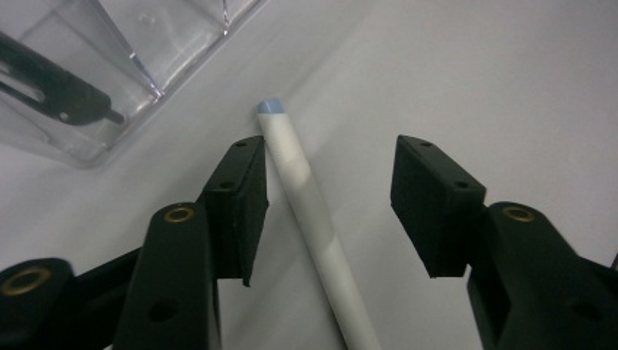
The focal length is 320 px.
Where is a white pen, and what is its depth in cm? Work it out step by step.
Position in the image: (314, 219)
Edge pixels: (302, 233), (330, 221)
Span in the image = √((330 - 302)² + (233 - 221)²) = 30 px
Real span ≈ 1.2 cm
Distance from the camera = focal length · real span / span in the image = 320 · 1.2 / 30 = 12.8 cm
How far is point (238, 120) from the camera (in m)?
0.139
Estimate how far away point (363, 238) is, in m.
0.139
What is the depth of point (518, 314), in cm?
5.5
